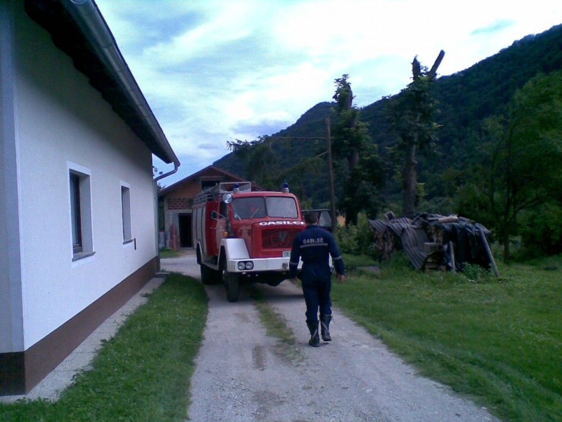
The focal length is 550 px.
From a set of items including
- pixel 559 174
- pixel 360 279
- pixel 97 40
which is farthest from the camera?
pixel 559 174

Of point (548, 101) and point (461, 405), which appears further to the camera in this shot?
point (548, 101)

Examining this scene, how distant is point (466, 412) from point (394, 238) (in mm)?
12617

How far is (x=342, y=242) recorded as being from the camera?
22.2 meters

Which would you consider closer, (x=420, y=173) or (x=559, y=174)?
(x=559, y=174)

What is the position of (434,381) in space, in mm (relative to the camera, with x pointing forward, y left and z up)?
(5961, -1668, -1853)

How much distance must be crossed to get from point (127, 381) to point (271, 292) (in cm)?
819

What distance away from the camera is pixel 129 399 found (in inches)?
206

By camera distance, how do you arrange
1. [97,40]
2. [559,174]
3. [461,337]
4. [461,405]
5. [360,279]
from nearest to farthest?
[461,405], [97,40], [461,337], [360,279], [559,174]

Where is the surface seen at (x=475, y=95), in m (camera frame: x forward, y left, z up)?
(40.78, -14.51, 8.62)

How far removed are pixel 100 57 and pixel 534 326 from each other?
714 centimetres

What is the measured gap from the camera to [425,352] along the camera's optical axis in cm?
693

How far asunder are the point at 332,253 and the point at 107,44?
13.1 ft

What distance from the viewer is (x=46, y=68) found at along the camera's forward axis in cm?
668

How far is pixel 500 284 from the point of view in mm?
12844

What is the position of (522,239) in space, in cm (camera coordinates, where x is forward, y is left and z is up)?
(2256, -996, -117)

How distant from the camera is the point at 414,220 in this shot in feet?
56.0

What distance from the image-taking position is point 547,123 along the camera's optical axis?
60.5ft

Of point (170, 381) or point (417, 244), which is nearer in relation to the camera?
point (170, 381)

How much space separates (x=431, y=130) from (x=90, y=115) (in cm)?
1499

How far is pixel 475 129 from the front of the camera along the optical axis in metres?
34.8

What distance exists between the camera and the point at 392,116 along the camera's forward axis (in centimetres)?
2111

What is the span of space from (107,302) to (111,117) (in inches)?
146
